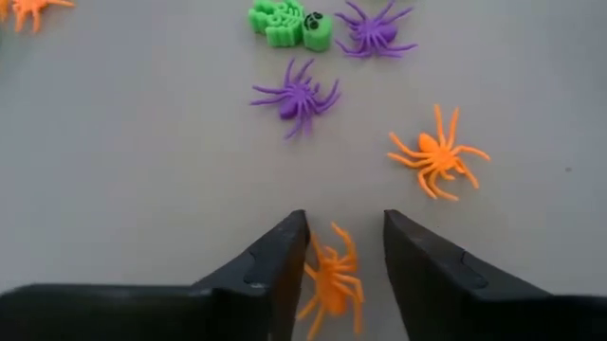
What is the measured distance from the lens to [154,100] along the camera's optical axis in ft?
0.39

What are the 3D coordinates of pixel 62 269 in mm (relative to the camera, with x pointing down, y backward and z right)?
(34, -108, -87)

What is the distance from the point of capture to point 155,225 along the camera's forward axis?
109 millimetres

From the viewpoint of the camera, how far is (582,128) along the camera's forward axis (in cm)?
10.5

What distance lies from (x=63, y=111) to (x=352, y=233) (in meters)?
0.12

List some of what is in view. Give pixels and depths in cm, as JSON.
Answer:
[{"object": "orange spider", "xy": [331, 278], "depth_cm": 10.0}]

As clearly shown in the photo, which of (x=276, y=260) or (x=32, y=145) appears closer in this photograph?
(x=276, y=260)

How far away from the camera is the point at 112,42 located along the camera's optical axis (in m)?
0.13

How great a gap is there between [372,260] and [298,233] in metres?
0.03

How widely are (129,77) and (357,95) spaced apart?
0.299ft

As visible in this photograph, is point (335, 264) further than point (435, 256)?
Yes

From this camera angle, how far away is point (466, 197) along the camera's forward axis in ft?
0.34

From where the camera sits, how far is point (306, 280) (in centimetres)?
10.2

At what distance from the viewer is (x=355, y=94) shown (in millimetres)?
114

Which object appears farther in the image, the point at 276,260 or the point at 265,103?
the point at 265,103

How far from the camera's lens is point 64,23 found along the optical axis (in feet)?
0.43

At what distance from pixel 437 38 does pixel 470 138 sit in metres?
0.04

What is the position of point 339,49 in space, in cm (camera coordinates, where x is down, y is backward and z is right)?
(-4.8, -11.8, 1.3)
